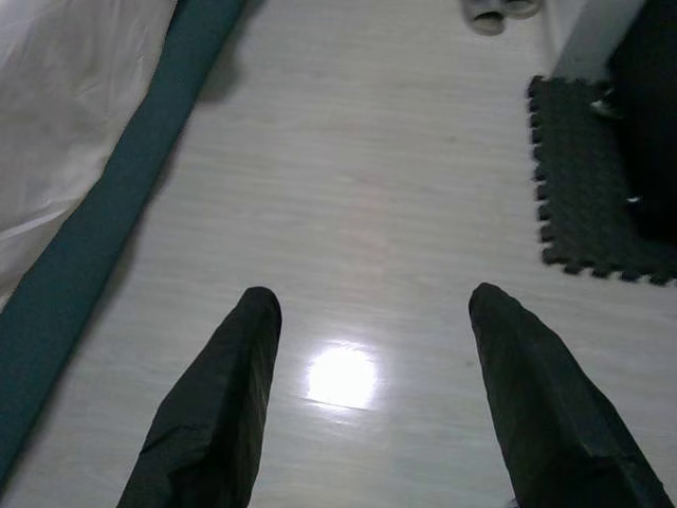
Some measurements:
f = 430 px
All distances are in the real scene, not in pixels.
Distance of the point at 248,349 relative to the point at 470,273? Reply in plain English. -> Estimated: 30.7 inches.
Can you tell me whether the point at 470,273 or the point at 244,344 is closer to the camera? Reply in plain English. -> The point at 244,344 is closest.
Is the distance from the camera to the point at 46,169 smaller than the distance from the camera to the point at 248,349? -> No
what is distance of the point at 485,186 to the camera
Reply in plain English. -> 35.8 inches or so.
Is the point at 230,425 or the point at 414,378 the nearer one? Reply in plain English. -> The point at 230,425 is closer to the camera.
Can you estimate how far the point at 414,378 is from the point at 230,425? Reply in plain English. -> Straight line: 26.8 inches.
